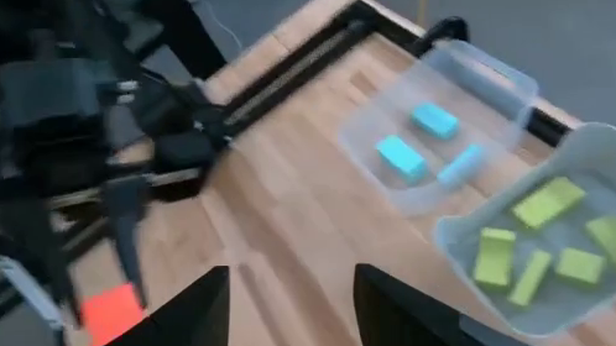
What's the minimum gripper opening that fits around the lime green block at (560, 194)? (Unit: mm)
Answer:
Just about 32 mm.
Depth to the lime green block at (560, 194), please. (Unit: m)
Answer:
Looks like 0.410 m.
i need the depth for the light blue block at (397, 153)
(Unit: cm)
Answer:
About 51.1 cm.
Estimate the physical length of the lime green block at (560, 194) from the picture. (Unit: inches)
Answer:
Approximately 2.5 in.
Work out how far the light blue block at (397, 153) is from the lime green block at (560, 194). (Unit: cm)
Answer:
They're about 17.8 cm apart.
